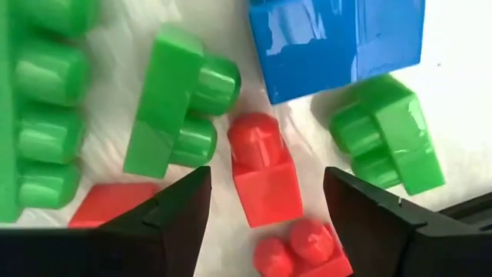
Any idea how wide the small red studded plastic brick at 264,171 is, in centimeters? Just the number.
3.1
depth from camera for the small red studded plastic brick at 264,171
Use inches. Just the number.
5.0
